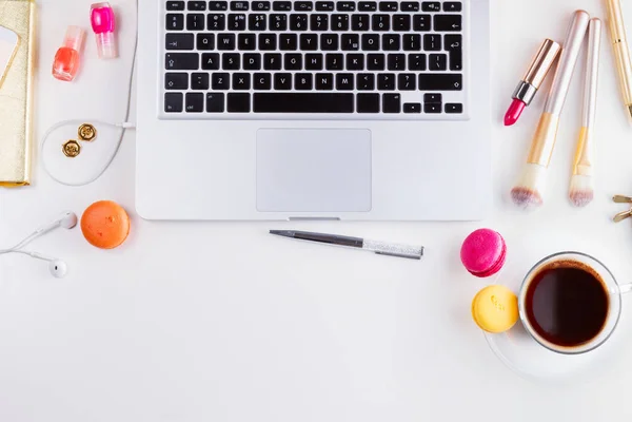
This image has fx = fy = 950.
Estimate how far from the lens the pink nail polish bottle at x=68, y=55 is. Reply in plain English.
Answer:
Approximately 891 millimeters.
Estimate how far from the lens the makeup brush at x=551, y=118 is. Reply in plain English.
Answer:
It's roughly 887 millimeters from the lens.
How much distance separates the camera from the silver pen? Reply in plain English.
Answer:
It's roughly 886 millimeters from the lens.
